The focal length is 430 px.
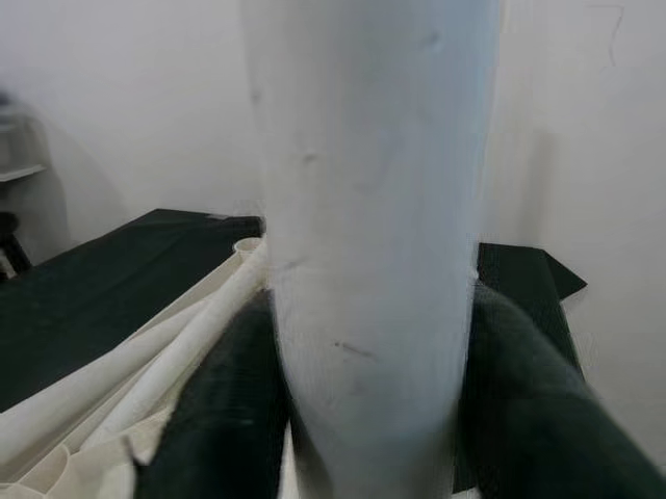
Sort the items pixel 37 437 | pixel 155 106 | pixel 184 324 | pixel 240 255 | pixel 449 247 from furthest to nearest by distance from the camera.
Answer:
pixel 155 106 → pixel 240 255 → pixel 184 324 → pixel 37 437 → pixel 449 247

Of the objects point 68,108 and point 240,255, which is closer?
point 240,255

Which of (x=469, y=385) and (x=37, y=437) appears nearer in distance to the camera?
(x=469, y=385)

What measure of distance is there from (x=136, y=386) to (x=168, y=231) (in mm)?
438

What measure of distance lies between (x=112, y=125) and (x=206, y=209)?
0.232 meters

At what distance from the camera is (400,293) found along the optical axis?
0.182 ft

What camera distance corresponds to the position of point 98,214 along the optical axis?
0.878 metres

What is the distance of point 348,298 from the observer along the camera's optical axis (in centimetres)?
5.6

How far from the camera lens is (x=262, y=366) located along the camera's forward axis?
0.209 ft

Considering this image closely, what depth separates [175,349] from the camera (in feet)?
1.385

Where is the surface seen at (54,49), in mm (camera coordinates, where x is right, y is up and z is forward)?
(-513, 370, 764)

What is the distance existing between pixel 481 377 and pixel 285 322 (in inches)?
1.22

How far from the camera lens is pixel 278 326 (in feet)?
0.215

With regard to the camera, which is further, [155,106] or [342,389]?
[155,106]

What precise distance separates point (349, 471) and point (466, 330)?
29 mm

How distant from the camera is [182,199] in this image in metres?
0.836

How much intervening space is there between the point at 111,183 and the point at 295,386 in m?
0.909

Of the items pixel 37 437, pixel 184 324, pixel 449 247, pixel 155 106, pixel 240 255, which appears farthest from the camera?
pixel 155 106

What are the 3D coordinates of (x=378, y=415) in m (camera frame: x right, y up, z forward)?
(0.006, -0.024, 0.061)

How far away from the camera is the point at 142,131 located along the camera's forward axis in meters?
0.792

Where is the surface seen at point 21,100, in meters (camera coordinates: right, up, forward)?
(-0.602, 0.291, 0.803)

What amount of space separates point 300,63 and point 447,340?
0.044 metres

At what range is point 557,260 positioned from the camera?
64.7 cm
